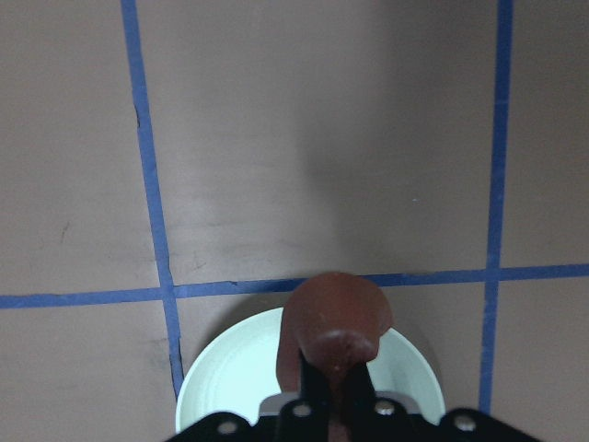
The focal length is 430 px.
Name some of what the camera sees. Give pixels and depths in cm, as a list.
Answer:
- bun (337, 318): 15.1 cm

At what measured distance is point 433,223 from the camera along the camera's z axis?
0.304m

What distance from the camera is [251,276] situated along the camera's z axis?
0.315m

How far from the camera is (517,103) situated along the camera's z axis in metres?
0.284

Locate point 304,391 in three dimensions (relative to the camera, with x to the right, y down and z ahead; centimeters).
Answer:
(0.2, 5.1, 12.6)

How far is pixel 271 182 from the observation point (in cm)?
29.9

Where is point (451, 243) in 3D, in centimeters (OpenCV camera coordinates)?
(11.0, 1.7, 30.7)

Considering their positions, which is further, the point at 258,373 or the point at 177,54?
the point at 258,373

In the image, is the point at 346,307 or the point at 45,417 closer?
the point at 346,307

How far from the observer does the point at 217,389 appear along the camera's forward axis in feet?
1.080

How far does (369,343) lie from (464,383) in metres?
0.231

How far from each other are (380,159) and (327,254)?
0.078 meters

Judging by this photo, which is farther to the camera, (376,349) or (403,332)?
(403,332)

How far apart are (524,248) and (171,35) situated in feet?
0.934

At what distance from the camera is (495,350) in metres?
0.326

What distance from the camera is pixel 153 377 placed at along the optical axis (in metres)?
0.336

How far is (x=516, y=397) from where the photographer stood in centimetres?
33.5
